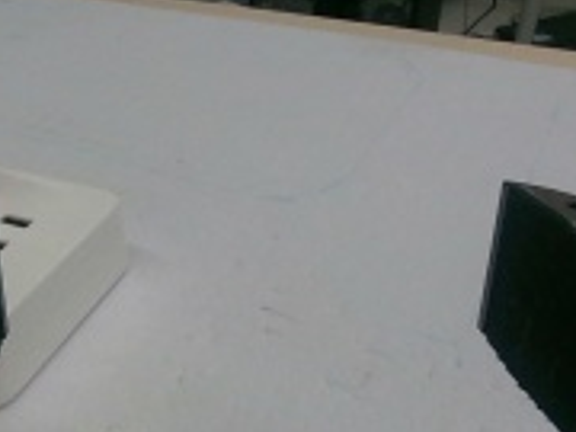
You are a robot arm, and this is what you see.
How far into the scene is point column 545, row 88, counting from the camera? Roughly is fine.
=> Approx. 40 cm.
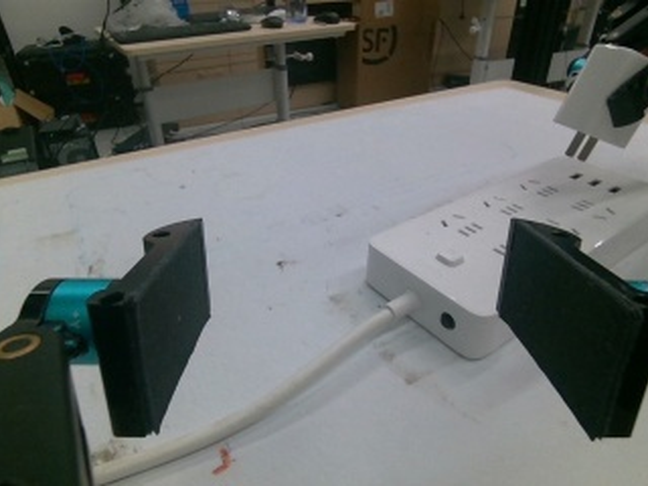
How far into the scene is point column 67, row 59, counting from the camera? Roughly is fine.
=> Approx. 228 cm.
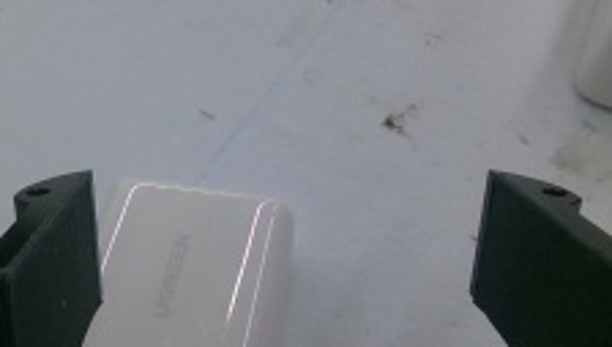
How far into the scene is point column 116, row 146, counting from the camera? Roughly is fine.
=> Approx. 18 cm.
